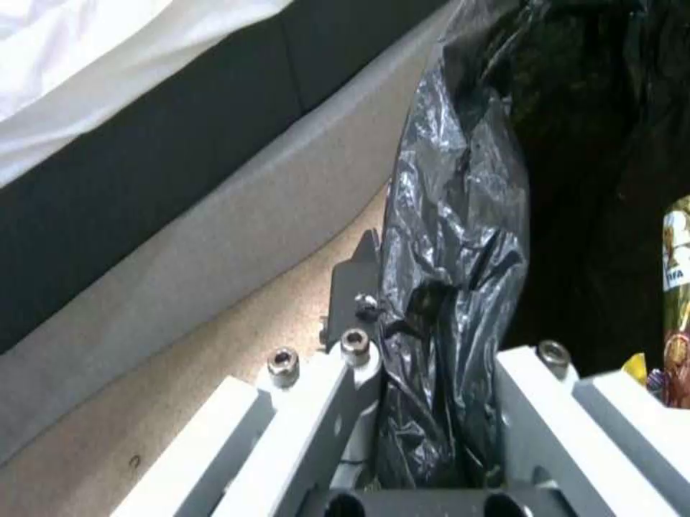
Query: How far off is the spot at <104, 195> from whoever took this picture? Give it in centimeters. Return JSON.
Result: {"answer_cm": 40.4}
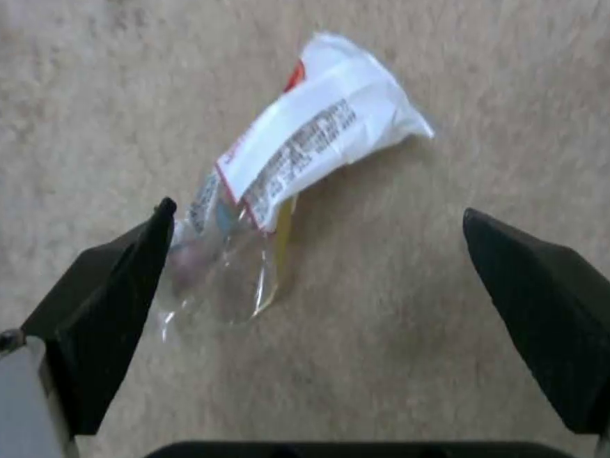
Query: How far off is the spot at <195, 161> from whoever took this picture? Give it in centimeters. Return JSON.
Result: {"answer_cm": 15.1}
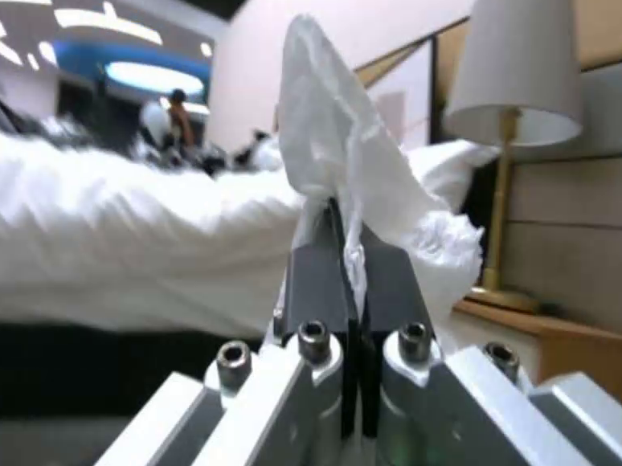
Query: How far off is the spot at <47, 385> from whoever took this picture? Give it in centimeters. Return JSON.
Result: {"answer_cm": 66.5}
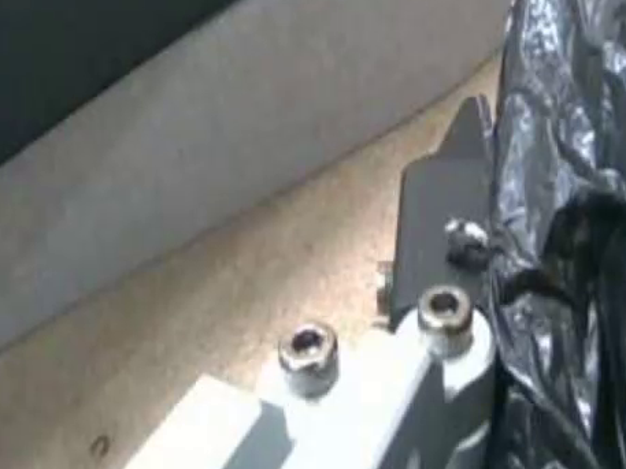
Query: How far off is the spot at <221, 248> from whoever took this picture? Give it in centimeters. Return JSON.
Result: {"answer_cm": 66.3}
